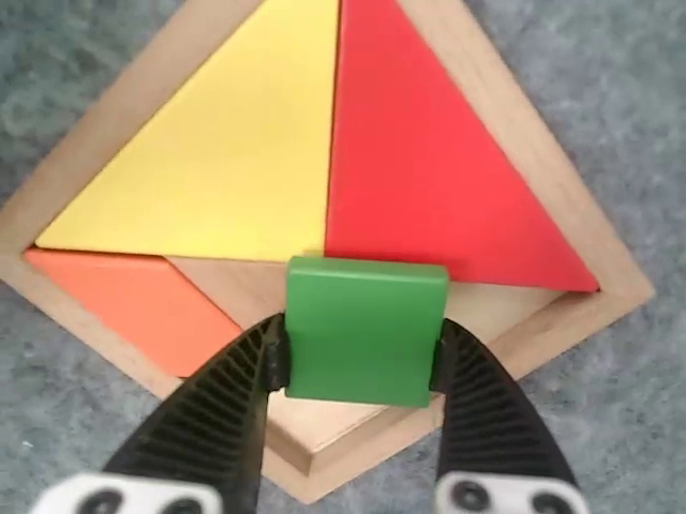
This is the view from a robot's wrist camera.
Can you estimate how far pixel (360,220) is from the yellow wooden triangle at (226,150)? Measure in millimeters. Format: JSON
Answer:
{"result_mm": 38}
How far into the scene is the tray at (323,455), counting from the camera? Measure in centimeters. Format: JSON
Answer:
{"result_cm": 16}
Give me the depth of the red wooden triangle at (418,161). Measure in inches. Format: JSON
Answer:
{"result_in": 5}
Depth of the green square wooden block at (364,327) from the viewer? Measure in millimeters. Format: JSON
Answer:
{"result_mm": 126}
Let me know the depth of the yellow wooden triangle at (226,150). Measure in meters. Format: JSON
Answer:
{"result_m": 0.12}
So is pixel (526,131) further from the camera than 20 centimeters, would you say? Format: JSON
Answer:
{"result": false}
